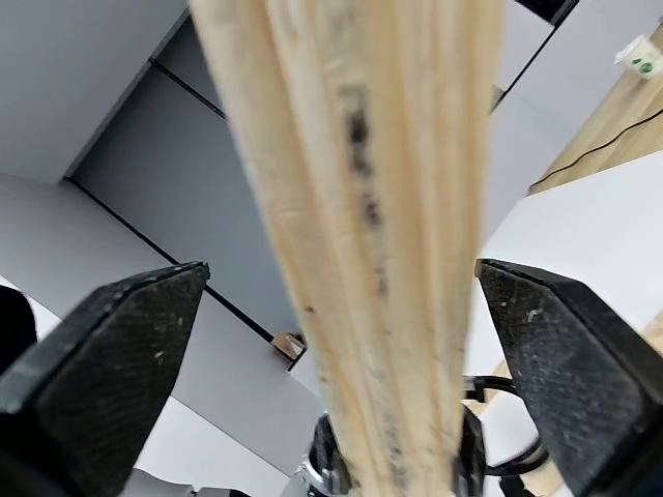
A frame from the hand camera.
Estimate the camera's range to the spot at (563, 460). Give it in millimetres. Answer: 66
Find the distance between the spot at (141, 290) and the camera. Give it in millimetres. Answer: 70
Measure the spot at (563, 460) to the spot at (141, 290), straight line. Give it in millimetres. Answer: 97
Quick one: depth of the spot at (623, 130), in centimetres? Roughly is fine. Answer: 66
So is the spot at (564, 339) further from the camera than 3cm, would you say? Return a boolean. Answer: true
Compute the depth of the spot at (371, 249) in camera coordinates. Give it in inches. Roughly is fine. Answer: 3
